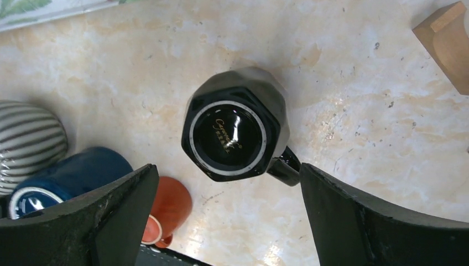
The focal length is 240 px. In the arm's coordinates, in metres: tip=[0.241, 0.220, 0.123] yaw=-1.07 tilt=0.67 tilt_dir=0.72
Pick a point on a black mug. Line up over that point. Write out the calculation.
Black mug: pixel (236, 130)
Going straight down, the gripper lands at: (228, 167)
Error right in the picture ≈ 0.005 m
Error up in the picture ≈ 0.024 m
Picture right, in the arm's axes = (cos(yaw), sin(yaw)) = (cos(-1.07), sin(-1.07)) = (0.480, -0.877)
Picture up, in the arm's axes = (-sin(yaw), cos(yaw)) = (0.877, 0.480)
Move = error right · picture right + error up · picture up = 0.005 · (0.480, -0.877) + 0.024 · (0.877, 0.480) = (0.023, 0.007) m
New position = tip + move = (0.241, 0.220) + (0.023, 0.007) = (0.264, 0.227) m
Distance to move = √(0.023² + 0.007²) = 0.024 m
Already lined up (within 0.02 m)? 0.024 ≥ 0.02, so no
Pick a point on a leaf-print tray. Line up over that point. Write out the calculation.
Leaf-print tray: pixel (23, 13)
Going straight down, the gripper lands at: (228, 167)
Error right in the picture ≈ -0.243 m
Error up in the picture ≈ 0.122 m
Picture right, in the arm's axes = (cos(yaw), sin(yaw)) = (cos(-1.07), sin(-1.07)) = (0.480, -0.877)
Picture up, in the arm's axes = (-sin(yaw), cos(yaw)) = (0.877, 0.480)
Move = error right · picture right + error up · picture up = -0.243 · (0.480, -0.877) + 0.122 · (0.877, 0.480) = (-0.010, 0.272) m
New position = tip + move = (0.241, 0.220) + (-0.010, 0.272) = (0.231, 0.492) m
Distance to move = √((-0.010)² + 0.272²) = 0.272 m
Already lined up (within 0.02 m)? 0.272 ≥ 0.02, so no
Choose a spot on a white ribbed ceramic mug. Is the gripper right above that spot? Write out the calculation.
White ribbed ceramic mug: pixel (33, 137)
Going straight down, the gripper lands at: (228, 167)
Error right in the picture ≈ -0.220 m
Error up in the picture ≈ -0.006 m, ignoring height (the point only appears above the landing spot because of the viewpoint)
Picture right, in the arm's axes = (cos(yaw), sin(yaw)) = (cos(-1.07), sin(-1.07)) = (0.480, -0.877)
Picture up, in the arm's axes = (-sin(yaw), cos(yaw)) = (0.877, 0.480)
Move = error right · picture right + error up · picture up = -0.220 · (0.480, -0.877) + (-0.006) · (0.877, 0.480) = (-0.111, 0.190) m
New position = tip + move = (0.241, 0.220) + (-0.111, 0.190) = (0.130, 0.410) m
Distance to move = √((-0.111)² + 0.190²) = 0.220 m
Lined up (within 0.02 m)? 0.220 ≥ 0.02, so no
